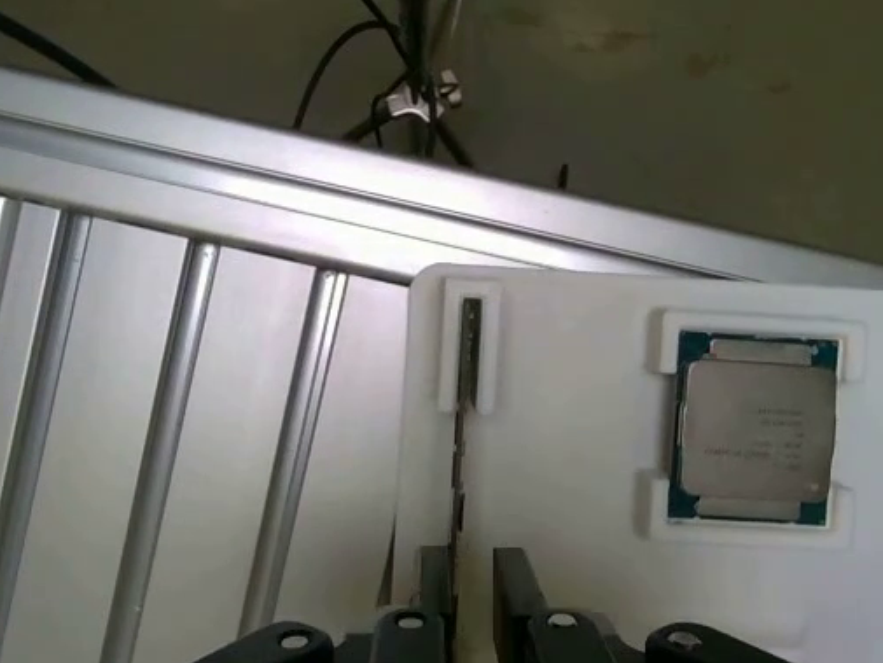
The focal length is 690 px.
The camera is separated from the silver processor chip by 7 in.
